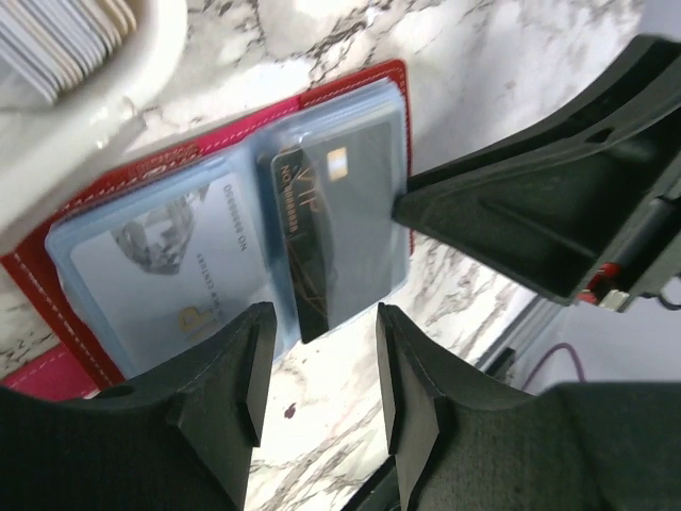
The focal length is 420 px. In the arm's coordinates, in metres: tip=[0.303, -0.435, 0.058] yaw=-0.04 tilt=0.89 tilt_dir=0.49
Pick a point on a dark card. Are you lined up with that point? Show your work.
Dark card: at (317, 243)
Where the gripper would land if it went straight down: (292, 295)
Offset right in the picture ≈ 0.011 m
Offset up in the picture ≈ 0.019 m
Picture right, in the arm's axes = (cos(yaw), sin(yaw)) = (cos(-0.04), sin(-0.04)) = (0.999, -0.040)
Picture up, in the arm's axes = (-sin(yaw), cos(yaw)) = (0.040, 0.999)
Move = offset right · picture right + offset up · picture up = 0.011 · (0.999, -0.040) + 0.019 · (0.040, 0.999) = (0.012, 0.019) m
Target = tip + move = (0.303, -0.435) + (0.012, 0.019) = (0.315, -0.416) m
Distance to move = √(0.012² + 0.019²) = 0.022 m
Lined up (within 0.02 m)? 0.022 ≥ 0.02, so no
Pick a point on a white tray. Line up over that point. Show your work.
White tray: at (117, 64)
Where the gripper would land if it went straight down: (292, 295)
Offset right in the picture ≈ -0.061 m
Offset up in the picture ≈ 0.083 m
Picture right, in the arm's axes = (cos(yaw), sin(yaw)) = (cos(-0.04), sin(-0.04)) = (0.999, -0.040)
Picture up, in the arm's axes = (-sin(yaw), cos(yaw)) = (0.040, 0.999)
Move = offset right · picture right + offset up · picture up = -0.061 · (0.999, -0.040) + 0.083 · (0.040, 0.999) = (-0.058, 0.085) m
Target = tip + move = (0.303, -0.435) + (-0.058, 0.085) = (0.245, -0.350) m
Distance to move = √((-0.058)² + 0.085²) = 0.103 m
Lined up already (within 0.02 m)? 0.103 ≥ 0.02, so no
